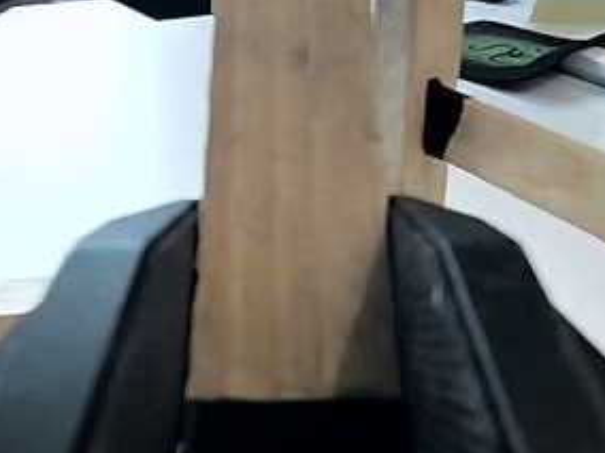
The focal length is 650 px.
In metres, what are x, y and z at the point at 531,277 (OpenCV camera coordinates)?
(0.025, 0.006, 0.072)

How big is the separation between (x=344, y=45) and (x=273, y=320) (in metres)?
0.048

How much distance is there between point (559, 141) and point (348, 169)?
13.5 centimetres

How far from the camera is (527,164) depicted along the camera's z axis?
22.0cm

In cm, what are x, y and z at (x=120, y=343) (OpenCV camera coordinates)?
(-1.8, 1.2, 6.5)

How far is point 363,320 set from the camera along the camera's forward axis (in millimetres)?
95

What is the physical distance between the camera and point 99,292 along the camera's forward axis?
0.069 m

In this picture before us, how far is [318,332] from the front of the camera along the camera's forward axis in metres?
0.094

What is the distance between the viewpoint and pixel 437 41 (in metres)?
0.238

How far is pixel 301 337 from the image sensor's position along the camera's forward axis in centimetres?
9.4

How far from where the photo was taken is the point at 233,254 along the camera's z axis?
0.320 feet

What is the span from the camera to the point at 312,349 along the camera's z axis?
93 mm

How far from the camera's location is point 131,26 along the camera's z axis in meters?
0.842

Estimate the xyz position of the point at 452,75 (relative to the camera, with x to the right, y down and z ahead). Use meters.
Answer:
(0.057, -0.058, 0.248)
